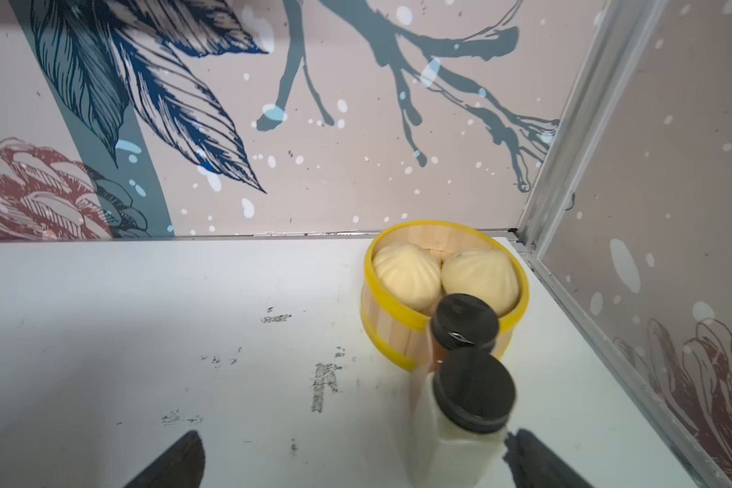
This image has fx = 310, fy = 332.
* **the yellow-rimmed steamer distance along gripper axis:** 16.5 centimetres.
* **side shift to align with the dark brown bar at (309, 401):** Dark brown bar not found.
